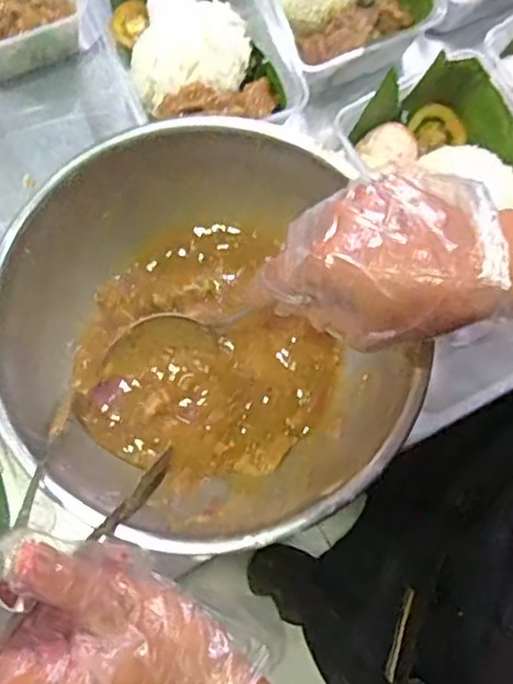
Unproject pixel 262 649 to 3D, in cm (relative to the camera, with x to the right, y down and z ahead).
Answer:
(0.2, 14.2, 31.8)

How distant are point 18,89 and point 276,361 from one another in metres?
0.29

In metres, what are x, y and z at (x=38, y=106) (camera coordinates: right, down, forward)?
(-0.168, -0.181, 0.517)

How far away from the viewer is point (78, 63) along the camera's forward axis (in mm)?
521

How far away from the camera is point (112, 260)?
46.6 cm

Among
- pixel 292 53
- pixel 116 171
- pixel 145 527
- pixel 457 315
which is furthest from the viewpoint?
pixel 292 53

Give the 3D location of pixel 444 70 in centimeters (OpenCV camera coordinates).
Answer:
(12.3, -17.9, 46.6)

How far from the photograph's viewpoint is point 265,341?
462mm

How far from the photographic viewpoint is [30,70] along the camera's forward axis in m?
0.52

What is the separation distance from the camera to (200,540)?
1.208 ft

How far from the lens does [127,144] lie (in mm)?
408

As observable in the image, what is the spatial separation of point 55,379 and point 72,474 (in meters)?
0.08

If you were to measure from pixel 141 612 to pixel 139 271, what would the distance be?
0.815ft

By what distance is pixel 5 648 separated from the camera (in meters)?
0.27

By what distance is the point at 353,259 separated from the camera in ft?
1.06

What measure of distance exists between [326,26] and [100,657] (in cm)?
44.3

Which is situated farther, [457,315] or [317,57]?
[317,57]

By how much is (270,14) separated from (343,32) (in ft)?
0.17

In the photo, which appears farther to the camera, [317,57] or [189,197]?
[317,57]

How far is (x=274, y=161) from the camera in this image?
434 millimetres

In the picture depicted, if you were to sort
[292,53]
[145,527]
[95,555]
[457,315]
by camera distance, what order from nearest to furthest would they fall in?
[95,555] < [457,315] < [145,527] < [292,53]

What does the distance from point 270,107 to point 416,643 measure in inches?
14.52

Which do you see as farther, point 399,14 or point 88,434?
point 399,14
